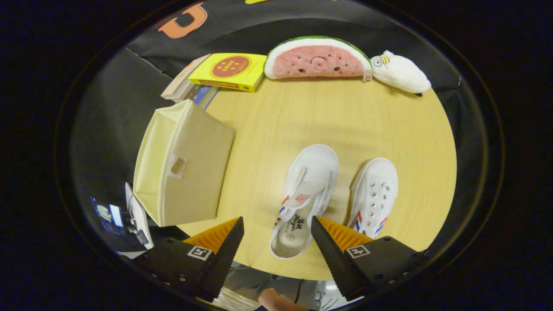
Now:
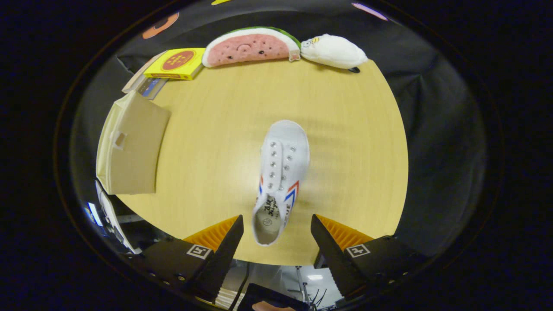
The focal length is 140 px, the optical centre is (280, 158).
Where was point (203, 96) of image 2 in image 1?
[276, 114]
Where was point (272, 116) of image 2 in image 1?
[362, 146]
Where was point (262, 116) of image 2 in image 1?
[353, 146]
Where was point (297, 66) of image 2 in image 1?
[371, 87]
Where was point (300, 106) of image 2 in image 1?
[384, 135]
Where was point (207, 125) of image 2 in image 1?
[290, 151]
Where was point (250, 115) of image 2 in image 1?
[340, 144]
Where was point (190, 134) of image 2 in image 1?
[267, 159]
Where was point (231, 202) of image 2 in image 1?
hidden
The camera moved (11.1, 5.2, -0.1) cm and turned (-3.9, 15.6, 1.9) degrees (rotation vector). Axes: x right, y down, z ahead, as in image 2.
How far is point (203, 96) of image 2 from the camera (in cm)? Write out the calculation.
In image 1: (276, 114)
Lens distortion: too large to triangulate
Estimated depth ~ 30.4 cm
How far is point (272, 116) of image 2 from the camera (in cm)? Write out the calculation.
In image 1: (362, 146)
Lens distortion: too large to triangulate
Estimated depth ~ 28.5 cm
